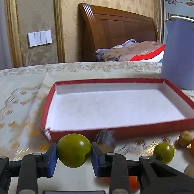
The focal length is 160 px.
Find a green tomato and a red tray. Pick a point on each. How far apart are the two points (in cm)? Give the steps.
Green tomato: at (74, 153), depth ≈ 13.5 cm
Red tray: at (126, 130), depth ≈ 24.4 cm
Offset across the image ≈ 8.4 cm
Depth offset = 24.4 - 13.5 = 10.9 cm
Straight-line distance = √(offset across the image² + depth offset²) = √(8.4² + 10.9²) = 13.8 cm
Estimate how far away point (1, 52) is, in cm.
89.1
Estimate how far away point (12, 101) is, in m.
0.404
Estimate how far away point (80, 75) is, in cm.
53.8
